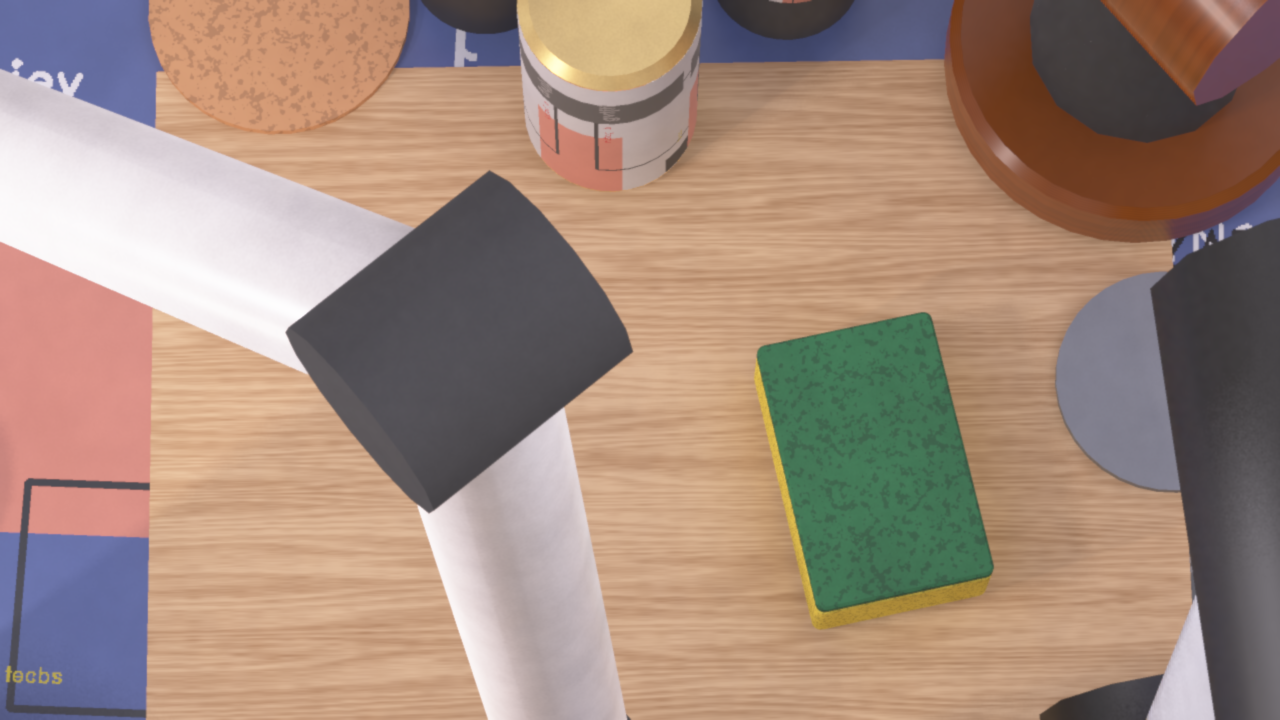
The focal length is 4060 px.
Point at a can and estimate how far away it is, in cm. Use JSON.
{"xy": [610, 86], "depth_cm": 143.6}
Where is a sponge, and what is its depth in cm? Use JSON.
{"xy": [872, 470], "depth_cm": 148.2}
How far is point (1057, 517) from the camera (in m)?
1.516
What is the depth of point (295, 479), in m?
1.519
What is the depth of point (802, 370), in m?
1.493
